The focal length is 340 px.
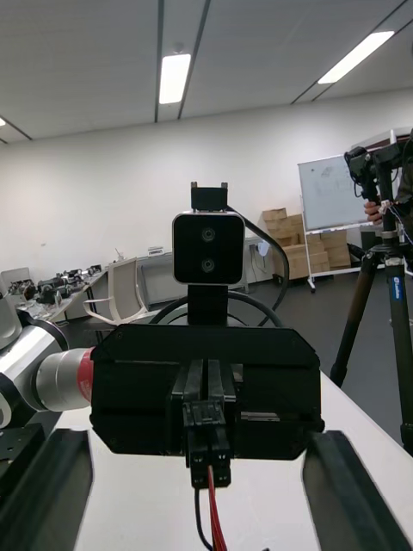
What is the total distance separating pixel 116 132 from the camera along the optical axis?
5141mm

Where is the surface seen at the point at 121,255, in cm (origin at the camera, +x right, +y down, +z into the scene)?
(-122.1, -32.4, 517.1)

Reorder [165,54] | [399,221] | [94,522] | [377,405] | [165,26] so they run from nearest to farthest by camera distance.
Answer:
1. [94,522]
2. [399,221]
3. [377,405]
4. [165,26]
5. [165,54]

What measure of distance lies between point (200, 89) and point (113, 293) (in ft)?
9.965

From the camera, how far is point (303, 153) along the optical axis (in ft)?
17.585

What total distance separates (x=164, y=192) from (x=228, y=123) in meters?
1.477

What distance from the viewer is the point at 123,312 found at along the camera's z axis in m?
2.902

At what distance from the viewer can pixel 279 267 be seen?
5306mm

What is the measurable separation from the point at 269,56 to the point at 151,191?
2.400m

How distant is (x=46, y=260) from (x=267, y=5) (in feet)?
13.791

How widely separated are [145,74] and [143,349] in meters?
4.240

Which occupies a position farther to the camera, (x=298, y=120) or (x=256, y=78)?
(x=298, y=120)

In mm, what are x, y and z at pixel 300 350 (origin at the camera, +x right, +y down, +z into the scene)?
(50, 38, 172)

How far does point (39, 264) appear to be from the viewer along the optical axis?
508.2 centimetres

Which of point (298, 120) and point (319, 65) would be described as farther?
point (298, 120)

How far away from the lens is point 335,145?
538.7cm

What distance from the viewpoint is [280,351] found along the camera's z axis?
0.172m

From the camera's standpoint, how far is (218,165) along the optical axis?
5.266 m

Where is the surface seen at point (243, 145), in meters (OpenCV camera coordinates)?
(0.647, -2.046, 5.289)

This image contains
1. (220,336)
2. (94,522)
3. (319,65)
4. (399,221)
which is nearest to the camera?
(220,336)

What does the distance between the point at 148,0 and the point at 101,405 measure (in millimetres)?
3276

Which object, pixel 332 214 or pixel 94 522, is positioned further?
pixel 332 214

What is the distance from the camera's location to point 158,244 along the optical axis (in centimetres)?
521.0
